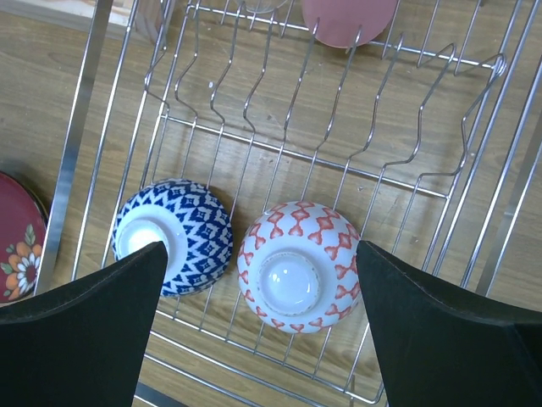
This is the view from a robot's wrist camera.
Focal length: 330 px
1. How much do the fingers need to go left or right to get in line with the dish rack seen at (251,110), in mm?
left: 15 millimeters
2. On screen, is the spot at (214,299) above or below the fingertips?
below
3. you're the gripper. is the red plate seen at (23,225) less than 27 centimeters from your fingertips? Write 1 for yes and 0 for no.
0
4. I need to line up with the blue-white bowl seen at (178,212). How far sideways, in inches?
left: 2.9 inches
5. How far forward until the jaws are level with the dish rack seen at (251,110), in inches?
about 8.2 inches
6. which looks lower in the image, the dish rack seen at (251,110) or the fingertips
the fingertips
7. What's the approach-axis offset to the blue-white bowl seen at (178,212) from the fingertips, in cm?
about 9.6 centimeters
